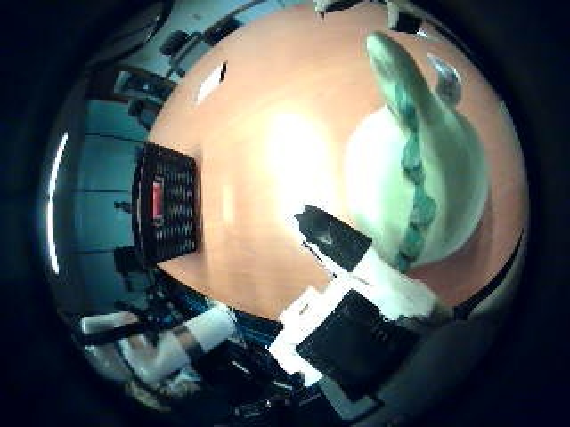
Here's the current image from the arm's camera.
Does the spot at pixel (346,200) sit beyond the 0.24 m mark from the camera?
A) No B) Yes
A
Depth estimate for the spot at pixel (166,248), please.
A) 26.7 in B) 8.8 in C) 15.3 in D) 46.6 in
B
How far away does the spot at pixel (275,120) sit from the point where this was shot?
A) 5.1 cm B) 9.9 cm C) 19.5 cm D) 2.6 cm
C
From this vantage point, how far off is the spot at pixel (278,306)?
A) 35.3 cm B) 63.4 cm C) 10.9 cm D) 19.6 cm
D
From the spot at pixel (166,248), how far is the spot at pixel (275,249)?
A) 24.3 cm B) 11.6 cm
A
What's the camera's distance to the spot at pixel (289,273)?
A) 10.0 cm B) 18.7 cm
B
